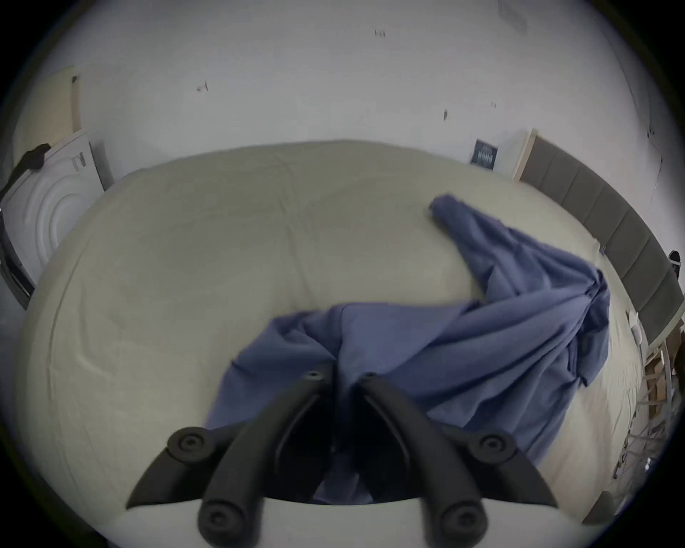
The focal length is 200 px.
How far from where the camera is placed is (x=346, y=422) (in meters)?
0.08

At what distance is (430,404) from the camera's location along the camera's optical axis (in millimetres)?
105

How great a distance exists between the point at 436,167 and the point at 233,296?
601mm

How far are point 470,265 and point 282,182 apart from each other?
1.023 ft

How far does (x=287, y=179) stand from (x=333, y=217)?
0.488ft

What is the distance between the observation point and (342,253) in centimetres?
20.3

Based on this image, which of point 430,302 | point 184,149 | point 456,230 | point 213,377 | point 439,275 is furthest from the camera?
point 184,149

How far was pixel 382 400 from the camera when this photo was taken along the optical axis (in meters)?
0.07

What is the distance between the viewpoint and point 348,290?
17.3 centimetres

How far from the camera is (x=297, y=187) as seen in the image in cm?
29.8

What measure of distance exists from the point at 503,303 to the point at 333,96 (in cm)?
80.4

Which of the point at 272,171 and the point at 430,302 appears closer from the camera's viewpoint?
the point at 430,302

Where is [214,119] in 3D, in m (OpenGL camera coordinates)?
(-0.484, 0.585, -0.511)

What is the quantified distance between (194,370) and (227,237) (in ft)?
0.49

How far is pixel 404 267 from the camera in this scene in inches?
7.80

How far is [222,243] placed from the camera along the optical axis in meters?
0.20

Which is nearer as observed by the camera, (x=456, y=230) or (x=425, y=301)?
(x=425, y=301)

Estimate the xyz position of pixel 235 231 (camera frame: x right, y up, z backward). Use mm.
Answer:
(-127, 51, -214)

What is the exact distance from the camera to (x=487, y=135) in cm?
67.7

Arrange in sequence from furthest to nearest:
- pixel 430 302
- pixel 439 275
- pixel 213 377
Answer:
pixel 439 275 → pixel 430 302 → pixel 213 377

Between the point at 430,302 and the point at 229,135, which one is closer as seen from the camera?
the point at 430,302

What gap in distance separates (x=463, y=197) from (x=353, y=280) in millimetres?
344

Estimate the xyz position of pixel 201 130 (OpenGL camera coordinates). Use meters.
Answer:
(-0.549, 0.559, -0.524)
